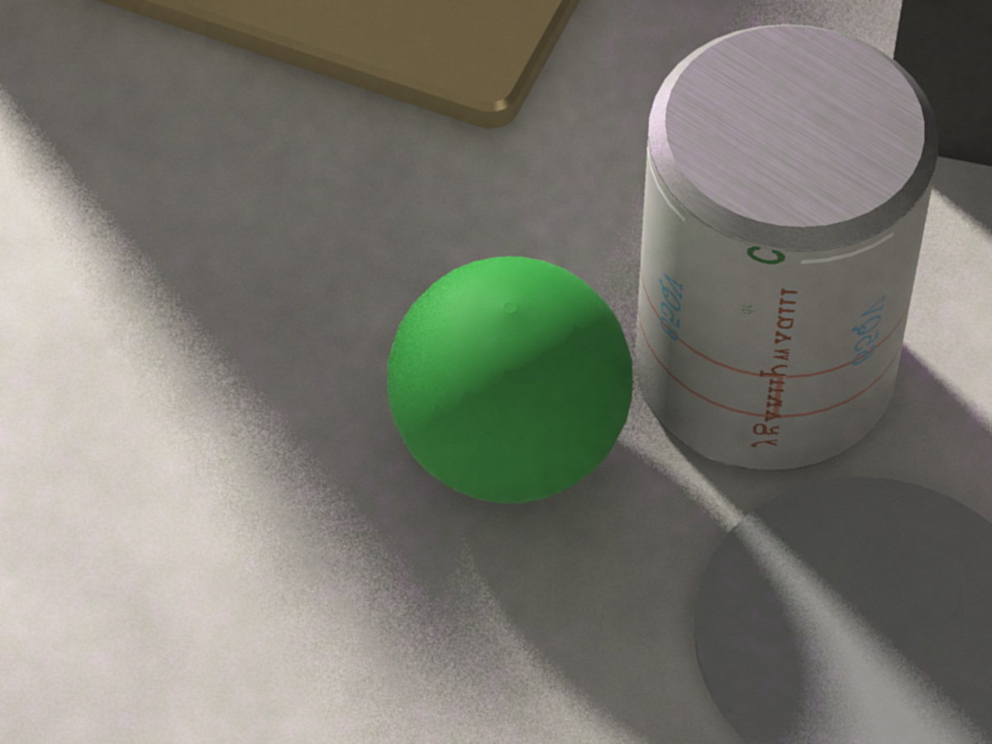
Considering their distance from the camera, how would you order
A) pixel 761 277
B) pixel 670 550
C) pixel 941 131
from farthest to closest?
pixel 941 131, pixel 670 550, pixel 761 277

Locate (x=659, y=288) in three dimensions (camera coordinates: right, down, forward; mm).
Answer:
(43, -22, 778)

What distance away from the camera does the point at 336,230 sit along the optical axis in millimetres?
868

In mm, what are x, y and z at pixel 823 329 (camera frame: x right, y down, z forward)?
(85, -11, 760)

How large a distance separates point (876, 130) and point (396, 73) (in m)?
0.19

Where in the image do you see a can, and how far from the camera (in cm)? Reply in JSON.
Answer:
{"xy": [780, 243], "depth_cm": 73.0}

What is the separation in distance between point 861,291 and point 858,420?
0.07m

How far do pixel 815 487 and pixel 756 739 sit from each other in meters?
0.08

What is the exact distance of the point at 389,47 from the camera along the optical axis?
0.89 metres

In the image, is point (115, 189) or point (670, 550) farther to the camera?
point (115, 189)

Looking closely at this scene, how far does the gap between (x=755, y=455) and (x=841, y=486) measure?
0.085 feet

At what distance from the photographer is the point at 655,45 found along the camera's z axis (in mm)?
908

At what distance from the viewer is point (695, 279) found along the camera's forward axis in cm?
75.6

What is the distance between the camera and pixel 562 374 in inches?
30.16

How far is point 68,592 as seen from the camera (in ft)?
2.62

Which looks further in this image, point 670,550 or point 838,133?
point 670,550

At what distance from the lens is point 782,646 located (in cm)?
78.3

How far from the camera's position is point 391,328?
84.8 centimetres
